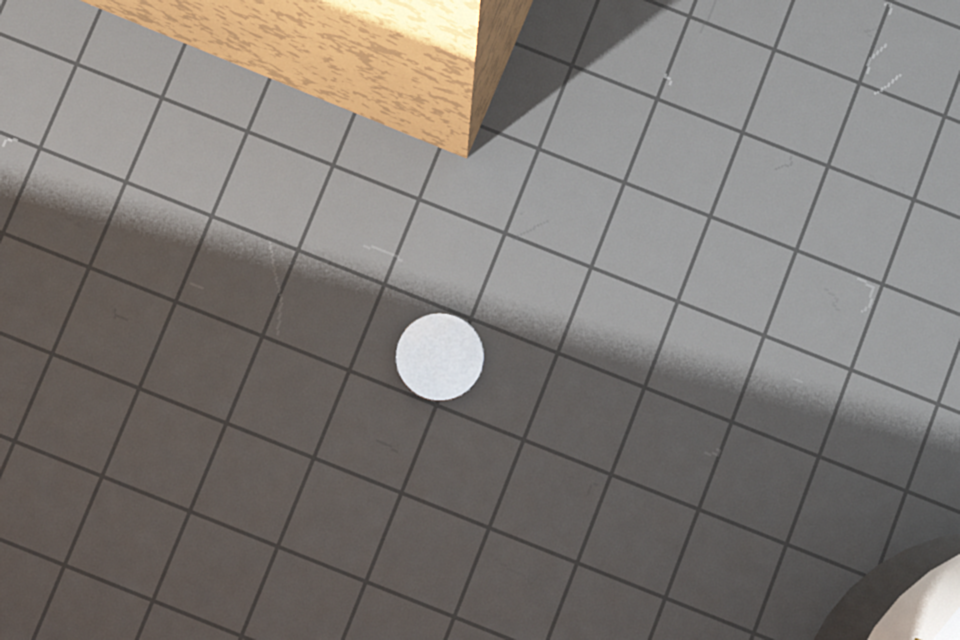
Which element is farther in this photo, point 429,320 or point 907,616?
point 429,320

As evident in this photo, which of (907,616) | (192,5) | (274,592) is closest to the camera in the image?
(907,616)

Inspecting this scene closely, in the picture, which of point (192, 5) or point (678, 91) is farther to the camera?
point (678, 91)

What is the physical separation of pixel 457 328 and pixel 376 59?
2.79 inches

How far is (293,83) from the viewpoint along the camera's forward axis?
0.371 metres

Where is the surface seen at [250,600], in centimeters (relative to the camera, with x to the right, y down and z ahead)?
(-4.9, 6.0, 36.2)

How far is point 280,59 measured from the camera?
35.4 cm

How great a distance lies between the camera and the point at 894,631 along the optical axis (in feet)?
1.022

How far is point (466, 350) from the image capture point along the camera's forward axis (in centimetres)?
36.8

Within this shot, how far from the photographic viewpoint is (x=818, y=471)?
1.210 ft

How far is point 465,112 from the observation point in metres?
0.334

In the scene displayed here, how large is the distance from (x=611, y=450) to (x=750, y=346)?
1.50 inches

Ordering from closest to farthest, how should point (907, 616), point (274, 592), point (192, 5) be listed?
point (907, 616) → point (192, 5) → point (274, 592)

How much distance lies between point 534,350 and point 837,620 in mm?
86

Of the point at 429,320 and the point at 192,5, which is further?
the point at 429,320

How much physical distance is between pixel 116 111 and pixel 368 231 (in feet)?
0.202

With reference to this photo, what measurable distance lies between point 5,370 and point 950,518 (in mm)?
207

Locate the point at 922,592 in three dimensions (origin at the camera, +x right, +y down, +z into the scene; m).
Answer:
(0.082, 0.051, 0.316)

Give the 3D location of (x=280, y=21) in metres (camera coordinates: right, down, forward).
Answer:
(-0.038, -0.057, 0.323)

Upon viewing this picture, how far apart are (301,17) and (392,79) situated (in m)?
0.026

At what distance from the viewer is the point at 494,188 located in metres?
0.374

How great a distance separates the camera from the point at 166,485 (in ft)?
1.197

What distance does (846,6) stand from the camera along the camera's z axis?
38.1 centimetres
